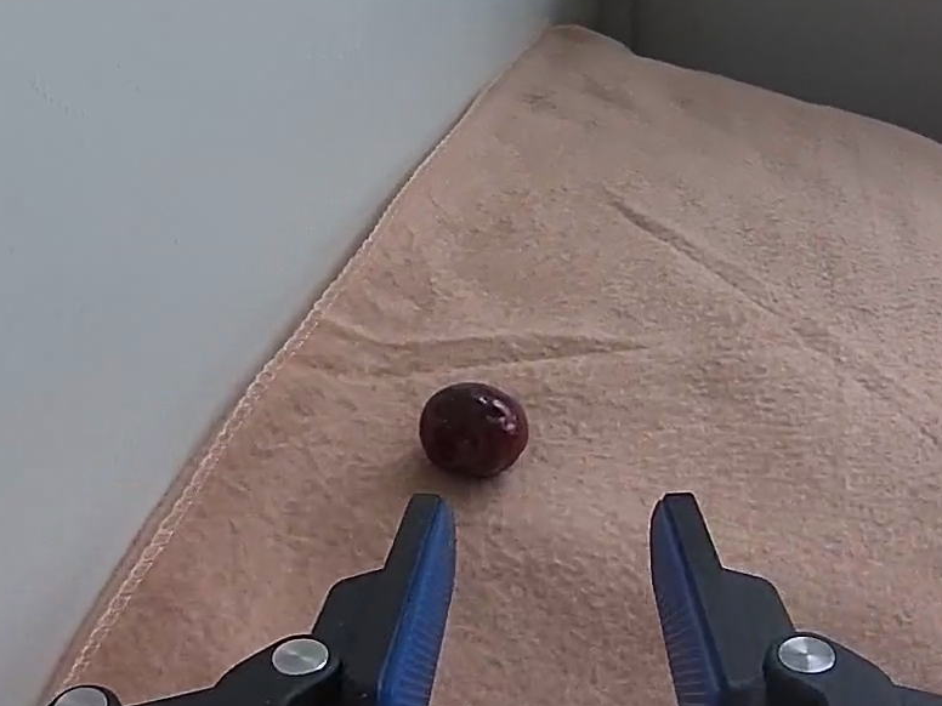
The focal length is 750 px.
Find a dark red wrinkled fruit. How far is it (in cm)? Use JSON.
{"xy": [470, 428], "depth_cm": 15.9}
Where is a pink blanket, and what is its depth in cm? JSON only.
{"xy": [739, 297], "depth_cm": 22.5}
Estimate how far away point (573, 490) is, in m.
0.168
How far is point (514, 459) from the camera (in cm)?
16.6
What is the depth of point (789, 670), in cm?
7.1
